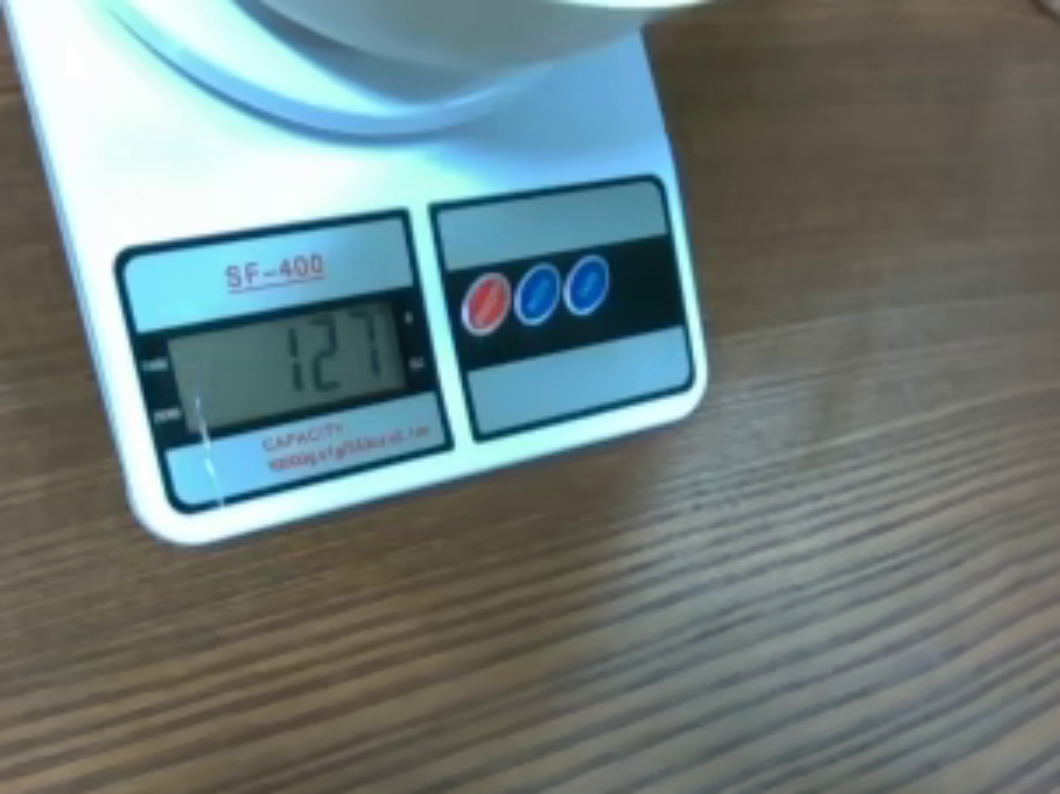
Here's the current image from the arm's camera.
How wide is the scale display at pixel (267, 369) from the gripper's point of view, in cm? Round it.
approximately 2 centimeters
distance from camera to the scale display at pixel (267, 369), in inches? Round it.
approximately 10 inches
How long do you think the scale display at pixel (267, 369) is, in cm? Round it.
approximately 5 centimeters
